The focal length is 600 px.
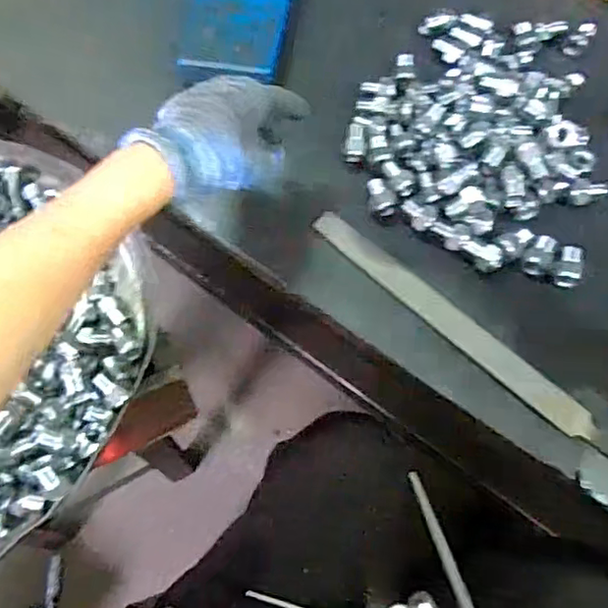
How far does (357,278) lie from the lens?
0.50 meters

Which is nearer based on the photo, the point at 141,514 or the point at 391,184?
the point at 391,184

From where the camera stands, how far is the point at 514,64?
56.7 centimetres

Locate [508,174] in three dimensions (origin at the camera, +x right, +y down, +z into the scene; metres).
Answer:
(0.164, -0.105, 0.494)

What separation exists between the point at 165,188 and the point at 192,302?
684mm

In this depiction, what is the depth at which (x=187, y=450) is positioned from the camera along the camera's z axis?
999mm

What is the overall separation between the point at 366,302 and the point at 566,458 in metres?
0.18

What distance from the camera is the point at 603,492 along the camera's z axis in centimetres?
42.7

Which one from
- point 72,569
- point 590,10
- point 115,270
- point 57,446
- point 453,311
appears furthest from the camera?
point 72,569

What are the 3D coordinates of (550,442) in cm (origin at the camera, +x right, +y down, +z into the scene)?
(17.5, 9.9, 43.8)

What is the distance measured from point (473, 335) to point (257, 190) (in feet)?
0.70

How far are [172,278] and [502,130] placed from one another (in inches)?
25.56

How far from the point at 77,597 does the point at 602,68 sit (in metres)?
0.99

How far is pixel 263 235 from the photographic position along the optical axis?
51.1 centimetres

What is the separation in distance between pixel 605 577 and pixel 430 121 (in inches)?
16.29

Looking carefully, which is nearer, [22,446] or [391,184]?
[22,446]

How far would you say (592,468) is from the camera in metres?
0.43

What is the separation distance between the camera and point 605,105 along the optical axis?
0.60 meters

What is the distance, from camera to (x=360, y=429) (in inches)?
25.56

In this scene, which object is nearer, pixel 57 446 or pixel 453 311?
pixel 57 446

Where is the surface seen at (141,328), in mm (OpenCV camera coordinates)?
(-142, 21, 514)

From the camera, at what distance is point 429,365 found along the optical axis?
1.527ft

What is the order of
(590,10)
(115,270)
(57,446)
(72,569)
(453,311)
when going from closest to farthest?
(57,446) → (453,311) → (115,270) → (590,10) → (72,569)
